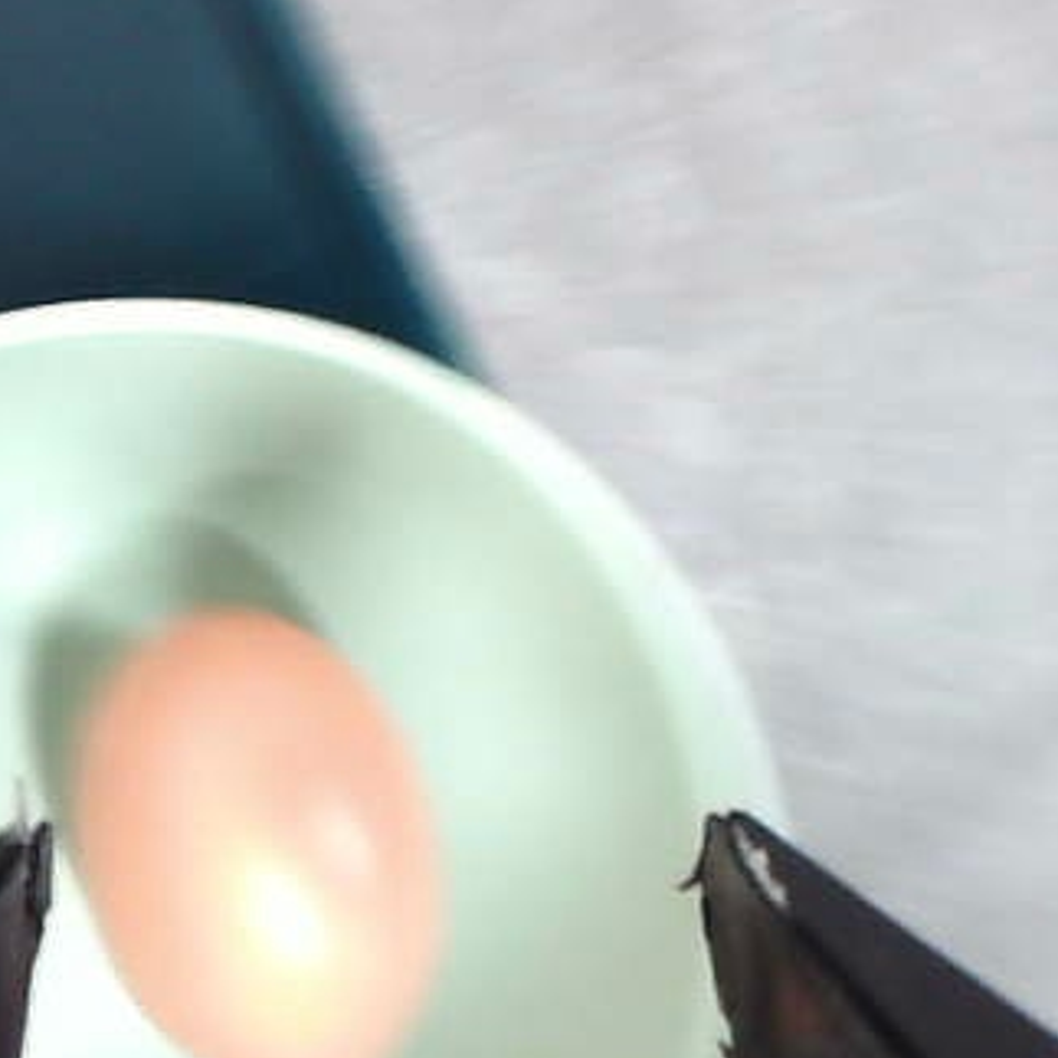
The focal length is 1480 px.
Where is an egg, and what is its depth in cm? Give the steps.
Position in the image: (253, 810)
Edge pixels: (96, 910), (428, 799)
Size in the image = sqrt((428 - 96)^2 + (910 - 799)^2) = 350 px
Real size: about 4.6 cm
Depth = focal length * real size / size in the image = 1480 * 4.6 / 350 = 19.5 cm
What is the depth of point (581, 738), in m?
0.190
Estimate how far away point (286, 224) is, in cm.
23.4
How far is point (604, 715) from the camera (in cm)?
18.7
